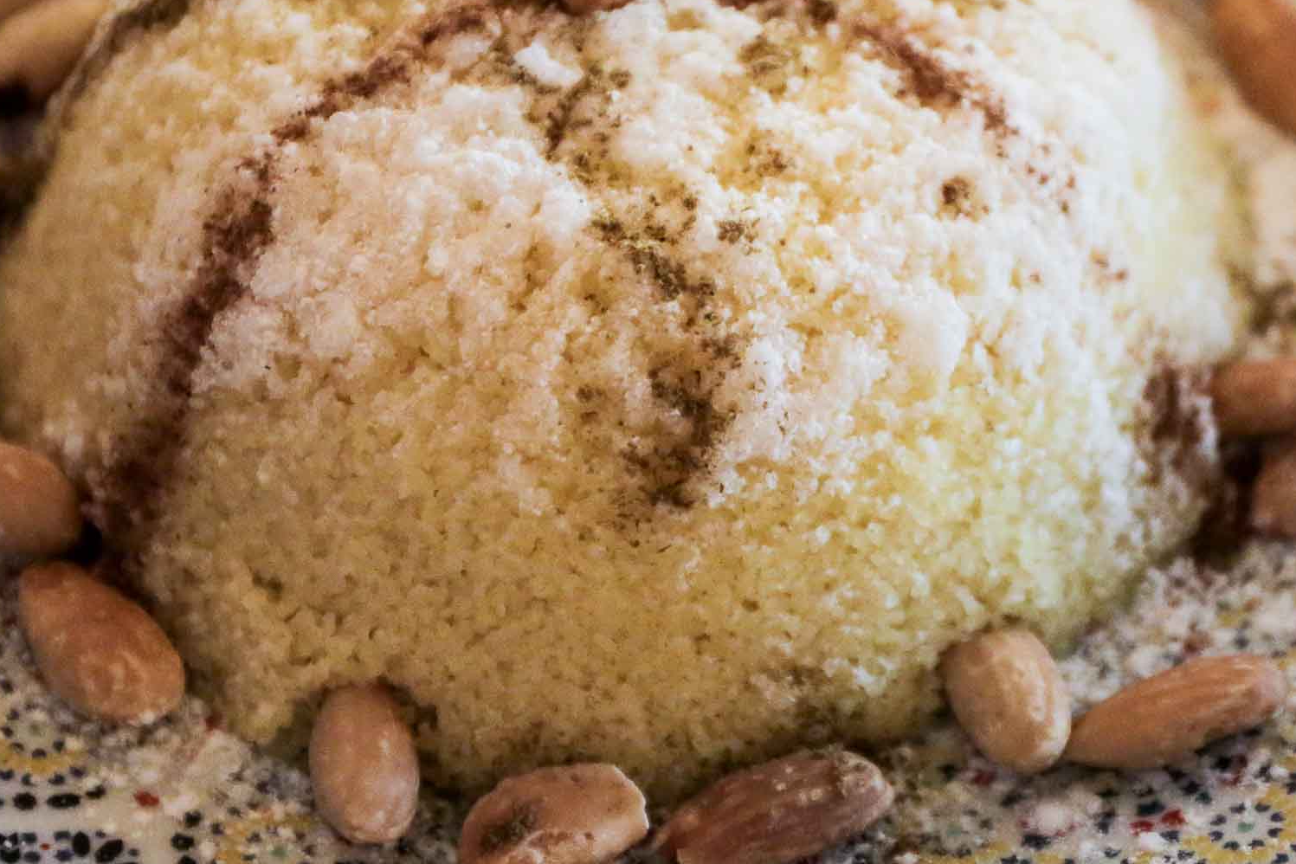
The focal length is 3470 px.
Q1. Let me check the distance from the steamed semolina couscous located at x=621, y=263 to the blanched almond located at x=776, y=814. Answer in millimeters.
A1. 57

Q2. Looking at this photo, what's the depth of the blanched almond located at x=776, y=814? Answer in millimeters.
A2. 343

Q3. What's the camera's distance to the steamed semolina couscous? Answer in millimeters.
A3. 346

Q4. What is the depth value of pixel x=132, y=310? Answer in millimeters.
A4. 361

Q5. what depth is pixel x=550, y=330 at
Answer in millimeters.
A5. 345

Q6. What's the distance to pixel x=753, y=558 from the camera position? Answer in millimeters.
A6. 348

